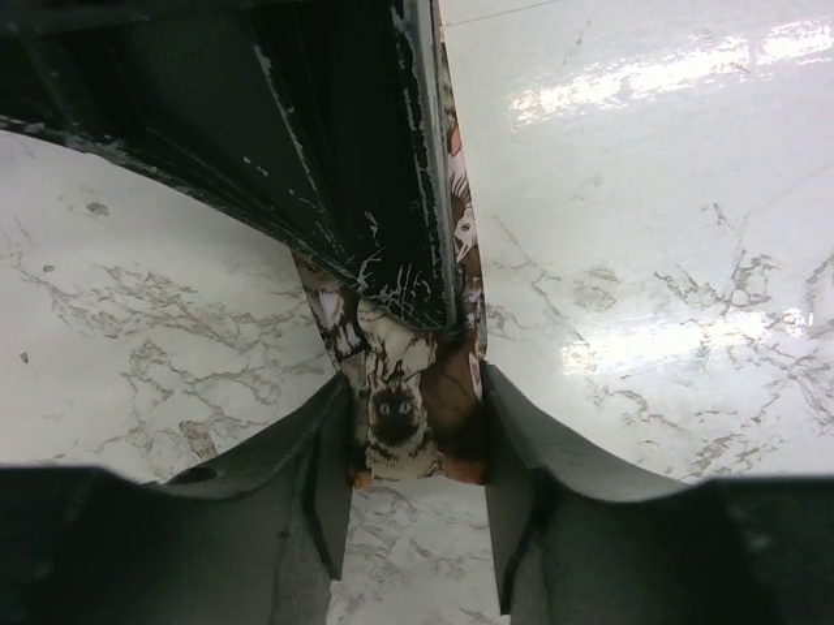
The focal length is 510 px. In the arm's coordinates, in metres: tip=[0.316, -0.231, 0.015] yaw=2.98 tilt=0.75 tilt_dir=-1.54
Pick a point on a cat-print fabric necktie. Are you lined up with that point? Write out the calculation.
Cat-print fabric necktie: pixel (415, 380)
Going straight down, the gripper lands at: (418, 378)
Error right in the picture: about 0.004 m
Error up in the picture: about 0.006 m
Picture right, in the arm's axes = (cos(yaw), sin(yaw)) = (cos(2.98), sin(2.98)) = (-0.987, 0.161)
Picture up, in the arm's axes = (-sin(yaw), cos(yaw)) = (-0.161, -0.987)
Move = error right * picture right + error up * picture up = 0.004 * (-0.987, 0.161) + 0.006 * (-0.161, -0.987) = (-0.005, -0.005) m
Target = tip + move = (0.316, -0.231) + (-0.005, -0.005) = (0.311, -0.236) m
Length of the move = sqrt((-0.005)^2 + (-0.005)^2) = 0.007 m
Lined up (within 0.02 m)? 0.007 < 0.02, so yes
